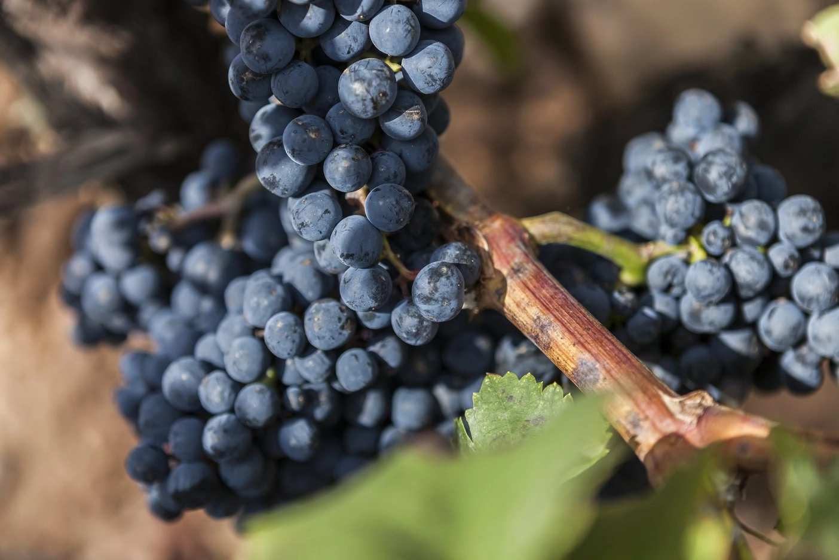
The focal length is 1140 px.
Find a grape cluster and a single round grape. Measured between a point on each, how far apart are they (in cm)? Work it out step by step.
Grape cluster: at (291, 361), depth ~ 27.1 cm
Single round grape: at (438, 291), depth ~ 24.4 cm
Offset across the image ~ 3.9 cm
Depth offset = 27.1 - 24.4 = 2.7 cm
Straight-line distance = sqrt(offset across the image**2 + depth offset**2) = sqrt(3.9**2 + 2.7**2) = 4.7 cm
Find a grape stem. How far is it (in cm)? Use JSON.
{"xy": [599, 243], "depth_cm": 28.1}
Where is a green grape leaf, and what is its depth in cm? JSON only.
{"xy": [508, 410], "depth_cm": 24.7}
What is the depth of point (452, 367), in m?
0.285
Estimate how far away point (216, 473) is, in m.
0.279
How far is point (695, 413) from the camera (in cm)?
23.0
